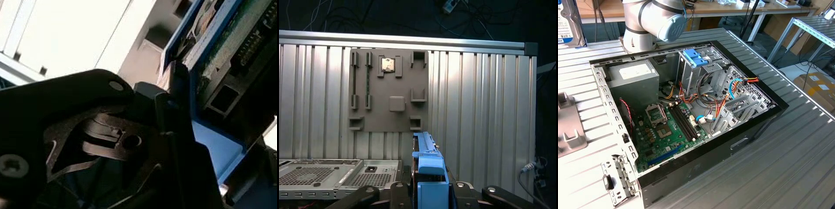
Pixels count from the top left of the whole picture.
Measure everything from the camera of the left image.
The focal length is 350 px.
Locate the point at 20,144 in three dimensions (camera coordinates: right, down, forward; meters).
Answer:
(-0.025, 0.009, 0.078)

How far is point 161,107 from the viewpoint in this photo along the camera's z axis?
112mm

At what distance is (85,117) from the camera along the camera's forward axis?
100 mm

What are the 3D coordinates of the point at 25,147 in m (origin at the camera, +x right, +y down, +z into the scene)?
(-0.024, 0.009, 0.078)

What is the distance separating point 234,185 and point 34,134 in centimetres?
7.9

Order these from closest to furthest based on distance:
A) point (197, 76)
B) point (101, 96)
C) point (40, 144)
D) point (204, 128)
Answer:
point (40, 144)
point (101, 96)
point (204, 128)
point (197, 76)

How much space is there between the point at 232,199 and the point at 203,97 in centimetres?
3.9

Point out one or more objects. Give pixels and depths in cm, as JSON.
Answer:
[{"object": "disk", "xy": [249, 10], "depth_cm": 12.8}]

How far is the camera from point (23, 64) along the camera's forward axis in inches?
20.23

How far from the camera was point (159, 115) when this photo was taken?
4.32 inches

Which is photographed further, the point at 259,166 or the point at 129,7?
the point at 129,7

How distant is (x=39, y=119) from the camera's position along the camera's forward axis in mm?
86

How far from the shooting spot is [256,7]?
12.1 centimetres

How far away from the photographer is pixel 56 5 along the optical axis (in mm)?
464

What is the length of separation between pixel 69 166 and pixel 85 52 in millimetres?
398

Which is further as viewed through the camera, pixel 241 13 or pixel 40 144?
pixel 241 13

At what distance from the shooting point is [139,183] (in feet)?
0.328

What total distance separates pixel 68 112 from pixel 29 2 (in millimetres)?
416
